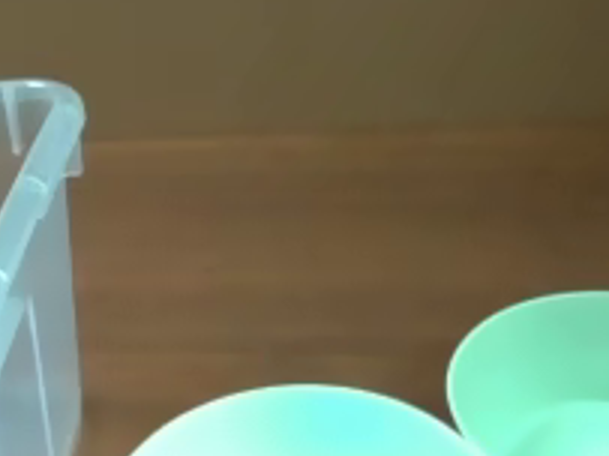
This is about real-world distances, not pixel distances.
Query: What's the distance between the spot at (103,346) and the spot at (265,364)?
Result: 75 millimetres.
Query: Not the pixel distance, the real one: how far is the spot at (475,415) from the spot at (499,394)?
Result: 17 millimetres.
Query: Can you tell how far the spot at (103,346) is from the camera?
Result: 437 millimetres.
